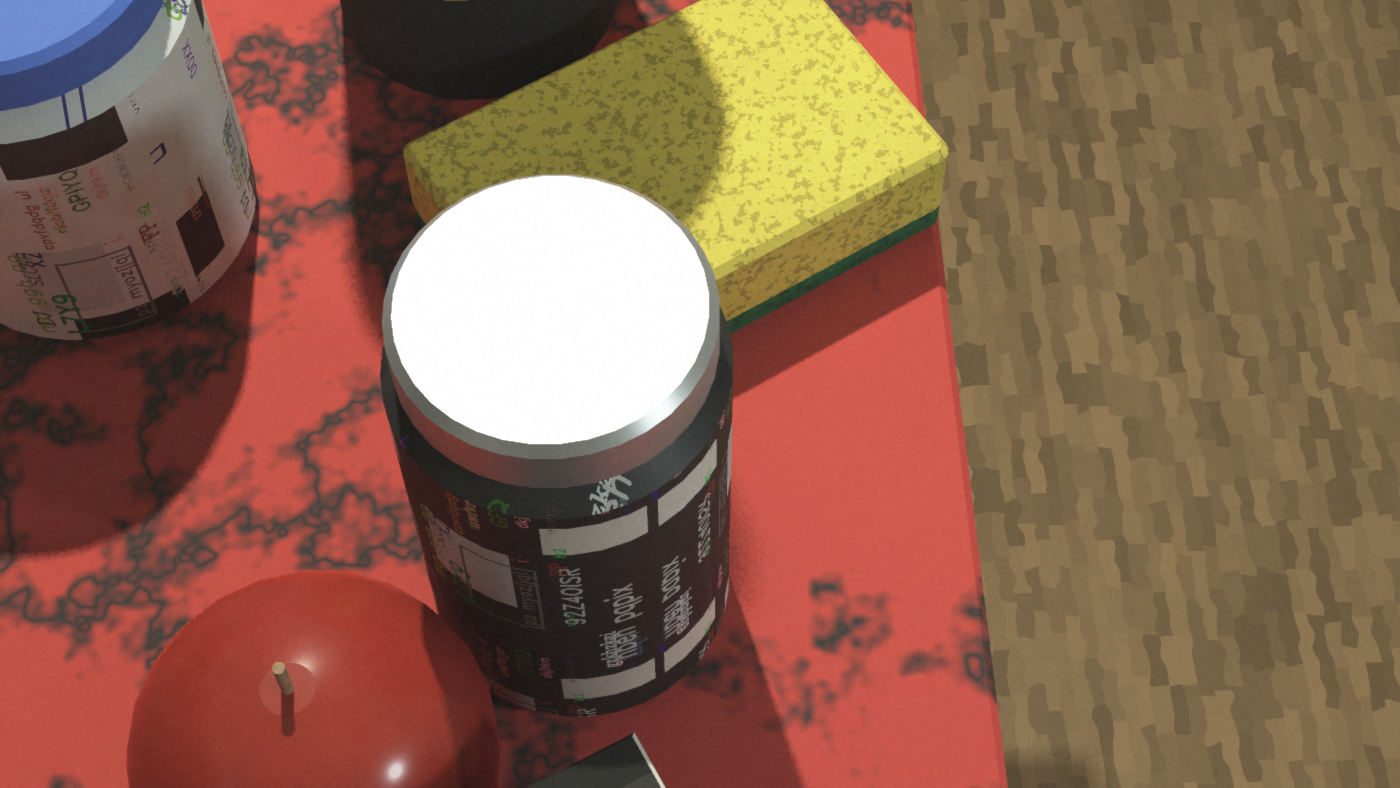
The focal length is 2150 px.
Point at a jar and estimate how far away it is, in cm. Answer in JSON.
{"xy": [565, 437], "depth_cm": 37.9}
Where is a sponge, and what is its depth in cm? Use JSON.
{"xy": [720, 144], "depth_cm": 52.5}
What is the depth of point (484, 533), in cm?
40.4
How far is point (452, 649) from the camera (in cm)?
43.5
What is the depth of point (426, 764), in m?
0.416
